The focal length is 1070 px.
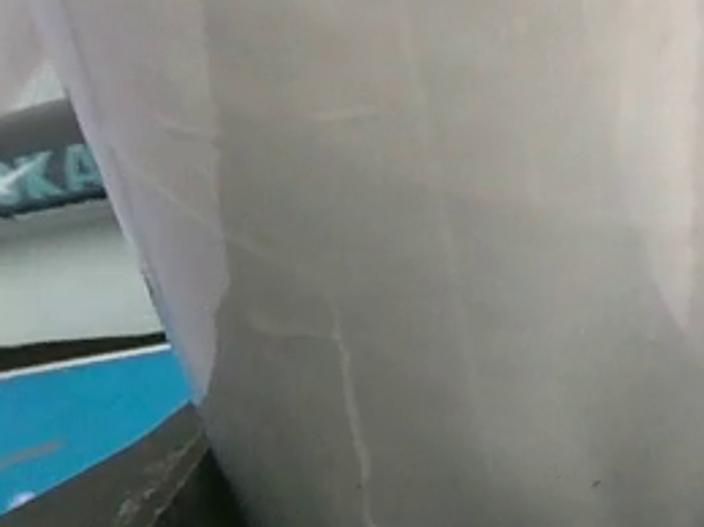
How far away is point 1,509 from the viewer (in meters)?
0.56

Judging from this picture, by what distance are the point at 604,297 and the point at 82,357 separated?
50.9cm

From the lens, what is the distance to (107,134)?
8.5cm

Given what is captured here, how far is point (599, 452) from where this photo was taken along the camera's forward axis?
9.1 centimetres

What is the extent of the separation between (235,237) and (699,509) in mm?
54

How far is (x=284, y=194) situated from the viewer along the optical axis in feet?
0.25

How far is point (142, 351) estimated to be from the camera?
539 mm

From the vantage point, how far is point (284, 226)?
0.08 metres

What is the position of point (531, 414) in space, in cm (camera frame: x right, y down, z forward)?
(1.5, 1.3, 8.7)

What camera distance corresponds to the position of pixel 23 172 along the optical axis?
58.1 cm

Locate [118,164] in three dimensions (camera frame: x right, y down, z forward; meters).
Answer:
(-0.018, -0.008, 0.087)

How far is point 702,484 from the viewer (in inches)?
3.93

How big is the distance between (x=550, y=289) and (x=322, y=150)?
21 mm

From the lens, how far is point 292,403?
92mm

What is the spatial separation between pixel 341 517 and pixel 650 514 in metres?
0.03

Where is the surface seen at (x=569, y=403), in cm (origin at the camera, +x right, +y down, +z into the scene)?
(1.8, 1.2, 8.7)
